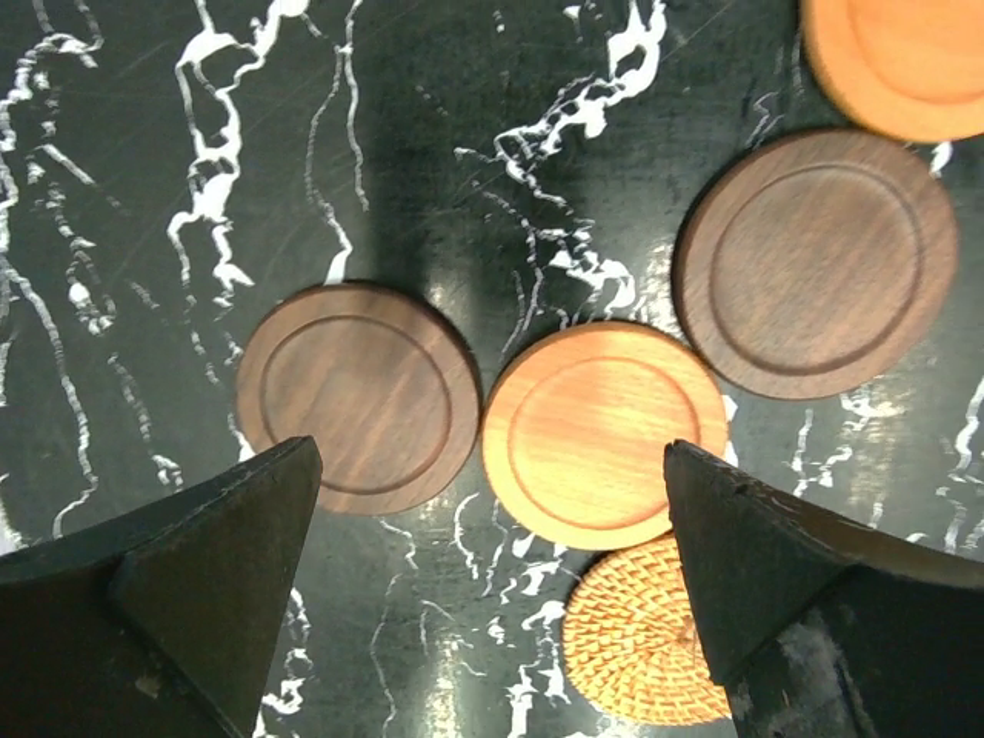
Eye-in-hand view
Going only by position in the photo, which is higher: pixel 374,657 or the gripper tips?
In the photo, the gripper tips appear higher than pixel 374,657.
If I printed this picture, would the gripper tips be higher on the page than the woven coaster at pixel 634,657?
Yes.
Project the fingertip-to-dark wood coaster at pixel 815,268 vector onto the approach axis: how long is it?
Estimated 73 mm.
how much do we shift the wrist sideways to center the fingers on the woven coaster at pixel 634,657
It's 61 mm to the right.
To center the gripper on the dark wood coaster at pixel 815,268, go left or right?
My answer: right.
